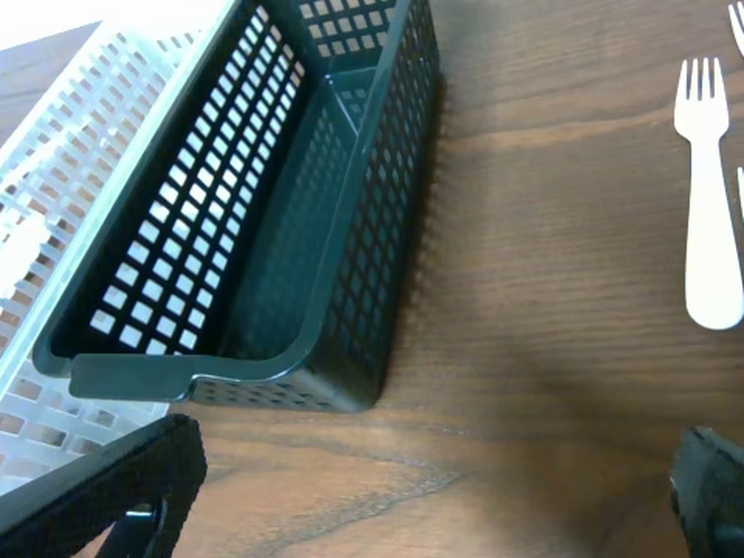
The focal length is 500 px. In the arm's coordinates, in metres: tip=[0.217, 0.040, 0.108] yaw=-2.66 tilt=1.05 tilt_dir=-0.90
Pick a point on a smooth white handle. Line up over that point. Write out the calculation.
Smooth white handle: pixel (715, 295)
Going straight down, the gripper lands at: (532, 536)
Offset right in the picture: about 0.089 m
Offset up in the picture: about 0.091 m
Picture right, in the arm's axes = (cos(yaw), sin(yaw)) = (cos(-2.66), sin(-2.66)) = (-0.886, -0.463)
Picture up, in the arm's axes = (-sin(yaw), cos(yaw)) = (0.463, -0.886)
Move = offset right * picture right + offset up * picture up = 0.089 * (-0.886, -0.463) + 0.091 * (0.463, -0.886) = (-0.037, -0.122) m
Target = tip + move = (0.217, 0.040) + (-0.037, -0.122) = (0.180, -0.082) m
Length of the move = sqrt((-0.037)^2 + (-0.122)^2) = 0.127 m
Lined up before moving (within 0.02 m)? 0.127 >= 0.02, so no
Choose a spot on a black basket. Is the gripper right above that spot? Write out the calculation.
Black basket: pixel (227, 307)
Going straight down, the gripper lands at: (532, 536)
Offset right in the picture: about -0.160 m
Offset up in the picture: about 0.121 m
Picture right, in the arm's axes = (cos(yaw), sin(yaw)) = (cos(-2.66), sin(-2.66)) = (-0.886, -0.463)
Picture up, in the arm's axes = (-sin(yaw), cos(yaw)) = (0.463, -0.886)
Move = offset right * picture right + offset up * picture up = -0.160 * (-0.886, -0.463) + 0.121 * (0.463, -0.886) = (0.198, -0.033) m
Target = tip + move = (0.217, 0.040) + (0.198, -0.033) = (0.415, 0.007) m
Length of the move = sqrt(0.198^2 + (-0.033)^2) = 0.201 m
Lined up (within 0.02 m)? 0.201 >= 0.02, so no
